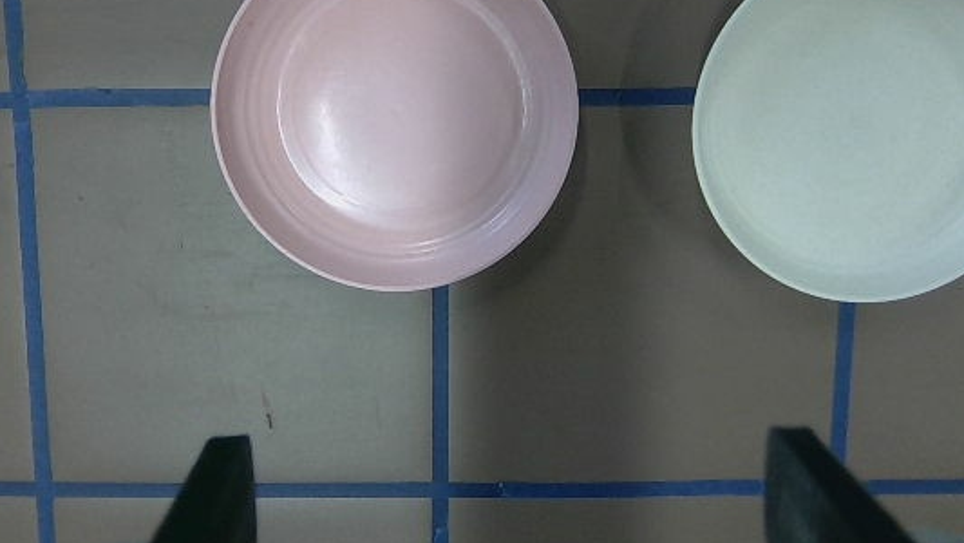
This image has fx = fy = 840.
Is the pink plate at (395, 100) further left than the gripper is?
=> Yes
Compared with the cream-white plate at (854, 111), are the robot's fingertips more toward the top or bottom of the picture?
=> Bottom
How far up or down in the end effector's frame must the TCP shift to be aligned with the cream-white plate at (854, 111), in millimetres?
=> Up: 43 millimetres
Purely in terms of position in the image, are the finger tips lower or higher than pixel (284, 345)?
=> Lower
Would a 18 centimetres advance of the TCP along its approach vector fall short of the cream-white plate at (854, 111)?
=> Yes
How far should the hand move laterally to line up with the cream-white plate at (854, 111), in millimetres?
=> Right: 222 millimetres
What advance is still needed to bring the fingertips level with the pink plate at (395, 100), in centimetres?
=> ~32.9 centimetres
